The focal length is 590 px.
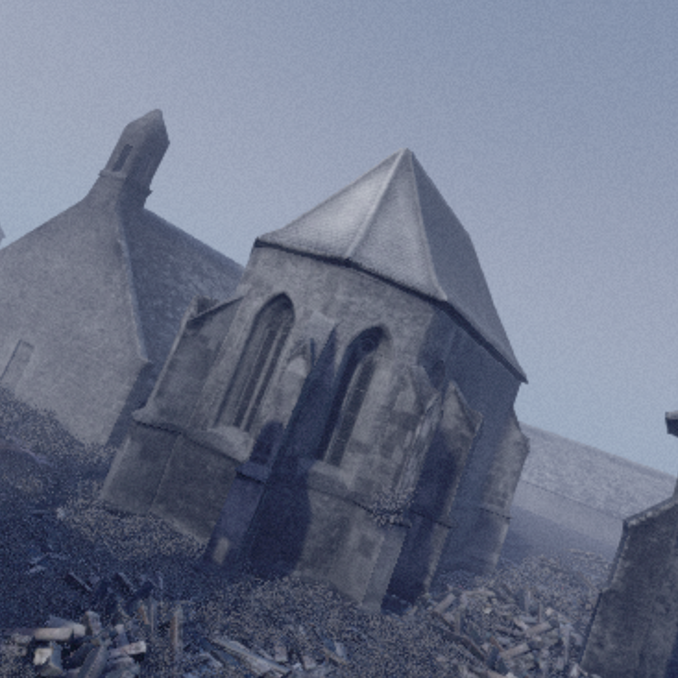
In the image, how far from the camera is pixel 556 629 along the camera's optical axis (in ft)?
57.0

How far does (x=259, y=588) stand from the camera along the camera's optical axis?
1270 cm

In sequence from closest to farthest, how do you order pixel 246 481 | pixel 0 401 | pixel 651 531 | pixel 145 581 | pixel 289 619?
pixel 145 581 → pixel 289 619 → pixel 246 481 → pixel 651 531 → pixel 0 401

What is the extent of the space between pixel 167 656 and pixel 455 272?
42.9 ft

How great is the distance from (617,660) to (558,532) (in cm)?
3983

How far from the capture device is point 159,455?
15.1 metres

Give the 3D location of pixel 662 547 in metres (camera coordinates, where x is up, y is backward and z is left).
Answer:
(-5.57, -15.68, -8.73)

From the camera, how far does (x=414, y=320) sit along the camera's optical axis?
1500cm

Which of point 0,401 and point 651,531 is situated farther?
point 0,401

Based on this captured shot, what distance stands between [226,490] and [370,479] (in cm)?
339

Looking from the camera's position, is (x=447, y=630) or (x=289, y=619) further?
(x=447, y=630)

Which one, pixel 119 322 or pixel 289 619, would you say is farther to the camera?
pixel 119 322

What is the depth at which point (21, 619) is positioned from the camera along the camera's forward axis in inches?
342

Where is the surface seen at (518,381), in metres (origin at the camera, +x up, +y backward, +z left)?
(-1.64, -23.17, -7.20)

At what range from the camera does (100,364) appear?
2208 cm

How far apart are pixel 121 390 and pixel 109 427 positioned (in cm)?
124

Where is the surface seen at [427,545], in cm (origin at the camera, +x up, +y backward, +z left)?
(-553, -1635, -247)

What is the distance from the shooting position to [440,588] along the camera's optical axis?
18676 millimetres

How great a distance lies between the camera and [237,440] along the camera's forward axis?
48.9 feet

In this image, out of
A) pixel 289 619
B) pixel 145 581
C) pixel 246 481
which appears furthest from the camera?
pixel 246 481

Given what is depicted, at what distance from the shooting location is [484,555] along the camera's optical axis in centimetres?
2277

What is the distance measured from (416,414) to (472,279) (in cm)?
823

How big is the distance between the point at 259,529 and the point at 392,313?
5.89 m
